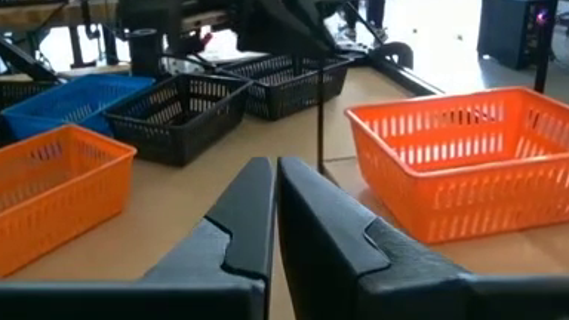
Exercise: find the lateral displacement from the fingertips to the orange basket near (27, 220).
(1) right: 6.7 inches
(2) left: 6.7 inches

2

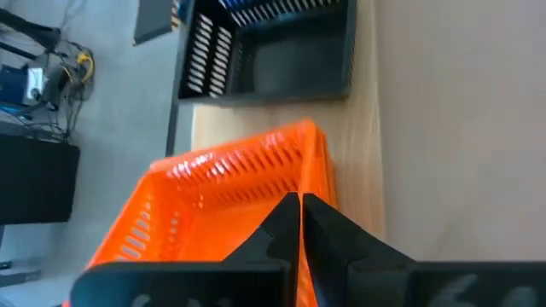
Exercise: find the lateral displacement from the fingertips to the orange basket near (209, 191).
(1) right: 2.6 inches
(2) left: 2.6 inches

2

